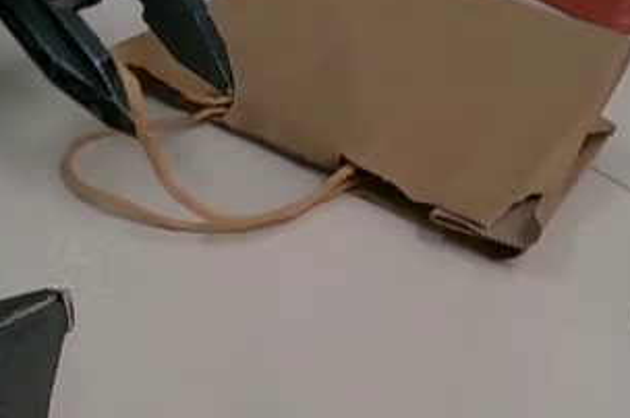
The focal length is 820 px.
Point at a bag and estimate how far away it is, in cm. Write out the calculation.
Location: (448, 102)
Endpoints: (120, 46), (570, 185)
Size in the image = √((570 - 120)² + (185 - 46)²) = 471 px
Actual size ≈ 19.6 cm
Distance = focal length × actual size / size in the image = 820 × 19.6 / 471 = 34.1 cm
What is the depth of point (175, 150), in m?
0.321
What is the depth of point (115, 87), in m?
0.284
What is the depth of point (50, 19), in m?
0.285
